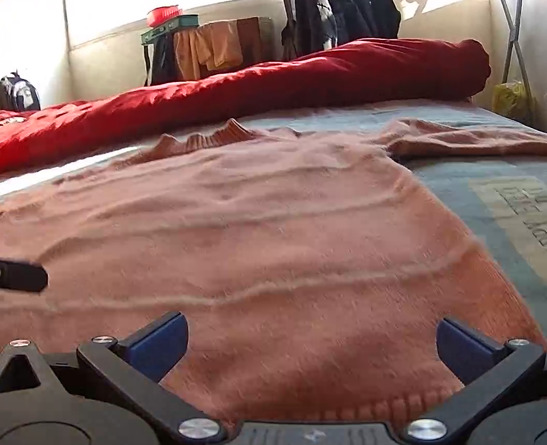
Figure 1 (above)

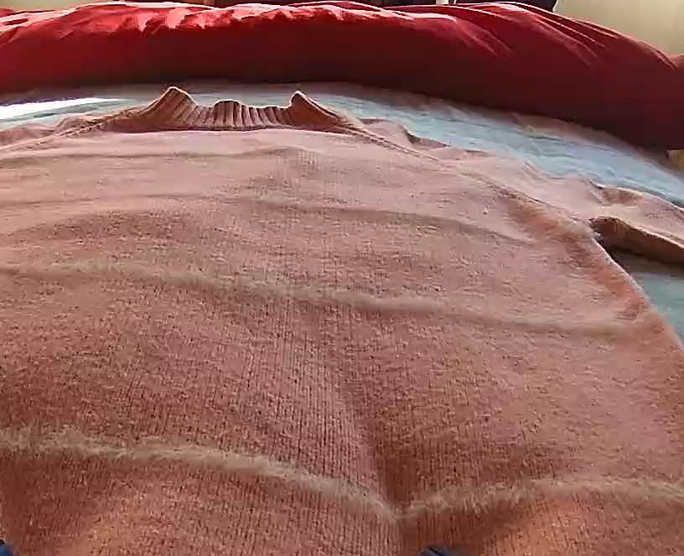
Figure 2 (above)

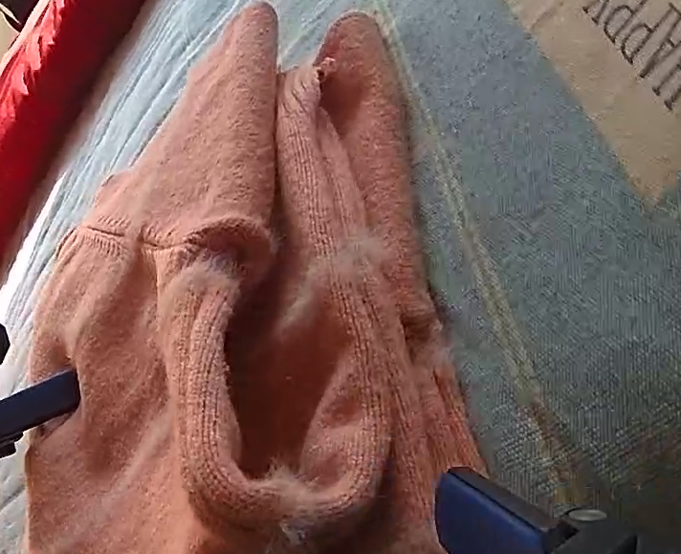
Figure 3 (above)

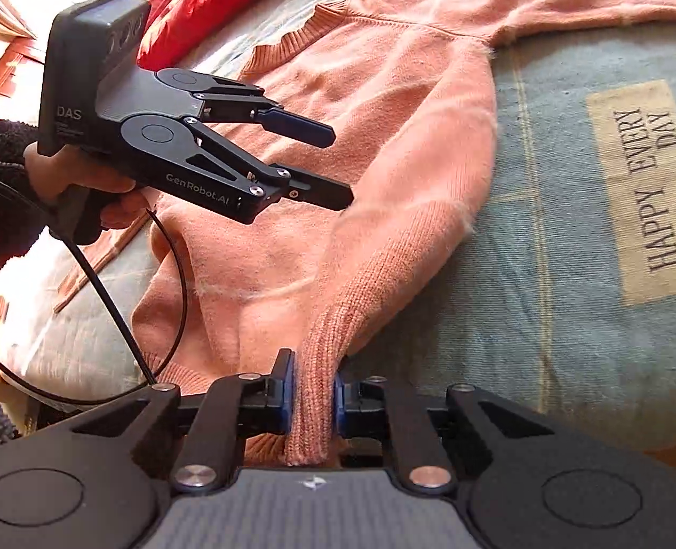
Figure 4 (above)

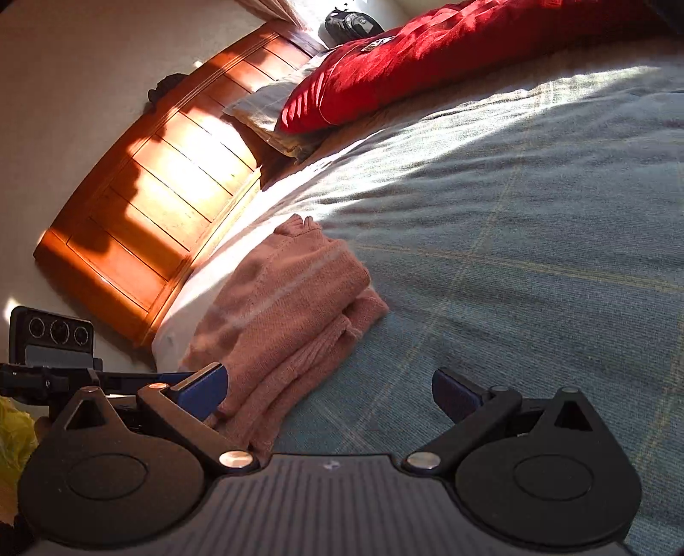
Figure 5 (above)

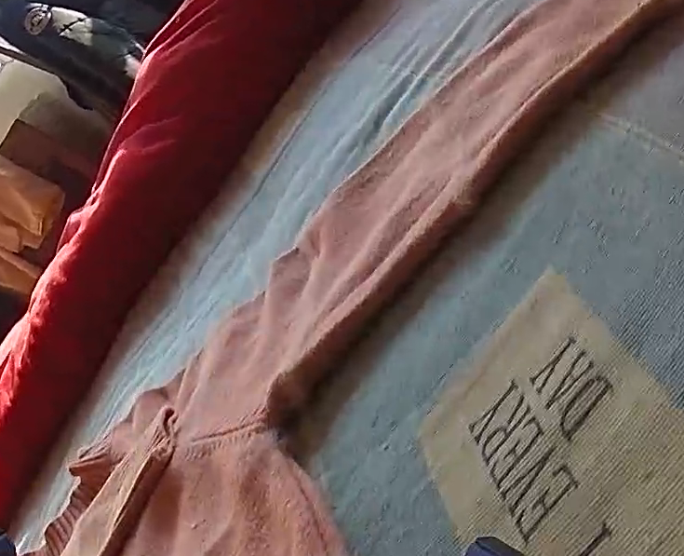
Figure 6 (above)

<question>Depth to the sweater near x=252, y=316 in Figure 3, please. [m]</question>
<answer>It's roughly 0.216 metres from the lens.</answer>
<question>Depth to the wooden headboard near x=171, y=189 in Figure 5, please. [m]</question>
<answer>Maybe 0.940 metres.</answer>
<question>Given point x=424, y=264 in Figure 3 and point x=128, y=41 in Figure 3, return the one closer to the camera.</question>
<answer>The nearer one is point x=424, y=264 in Figure 3.</answer>
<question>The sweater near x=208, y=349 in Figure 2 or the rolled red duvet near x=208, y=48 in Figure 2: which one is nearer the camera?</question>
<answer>the sweater</answer>
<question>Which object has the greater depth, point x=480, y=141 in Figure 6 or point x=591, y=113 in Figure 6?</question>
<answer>Point x=480, y=141 in Figure 6 is more distant.</answer>
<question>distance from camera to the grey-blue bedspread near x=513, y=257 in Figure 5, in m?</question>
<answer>Around 0.186 metres.</answer>
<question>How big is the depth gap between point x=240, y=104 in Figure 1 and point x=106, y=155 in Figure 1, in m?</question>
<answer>By about 0.136 metres.</answer>
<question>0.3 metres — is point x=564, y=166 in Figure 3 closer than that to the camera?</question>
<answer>Yes</answer>
